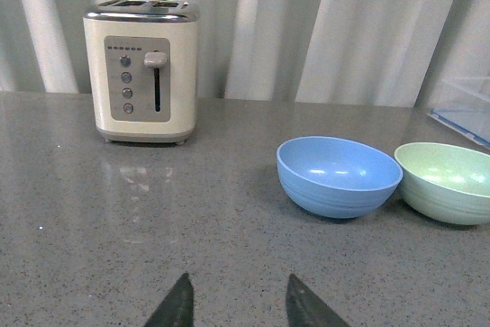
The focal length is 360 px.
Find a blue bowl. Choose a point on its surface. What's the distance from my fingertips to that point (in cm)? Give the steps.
Where the fingertips would meet: pixel (233, 286), depth ≈ 10.2 cm
Blue bowl: pixel (339, 176), depth ≈ 44.8 cm
Ahead = object depth - fingertip depth = 44.8 - 10.2 = 34.6 cm
Right of the fingertips ≈ 16.3 cm
Down from the fingertips ≈ -6.5 cm
Distance = sqrt(ahead^2 + right^2 + down^2) = sqrt(34.6^2 + 16.3^2 + (-6.5)^2) = 38.8 cm
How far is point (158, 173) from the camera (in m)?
0.475
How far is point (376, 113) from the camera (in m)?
0.747
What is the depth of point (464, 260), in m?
0.347
